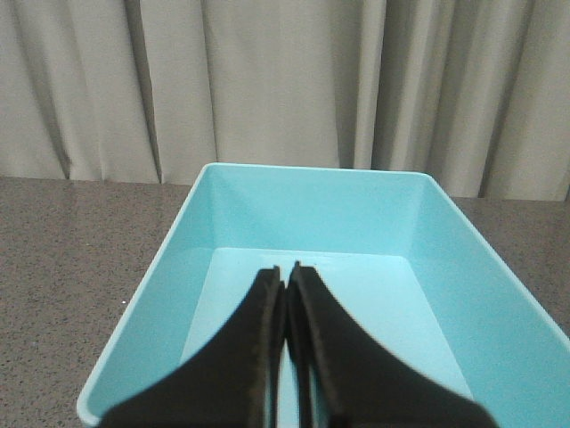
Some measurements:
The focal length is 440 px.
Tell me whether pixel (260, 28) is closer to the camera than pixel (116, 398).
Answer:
no
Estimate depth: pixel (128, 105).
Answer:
23.9 inches.
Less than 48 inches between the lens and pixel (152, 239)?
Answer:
yes
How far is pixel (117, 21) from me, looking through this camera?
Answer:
That's 22.2 inches.
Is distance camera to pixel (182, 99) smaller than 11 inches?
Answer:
no
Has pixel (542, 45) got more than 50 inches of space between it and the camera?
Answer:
no
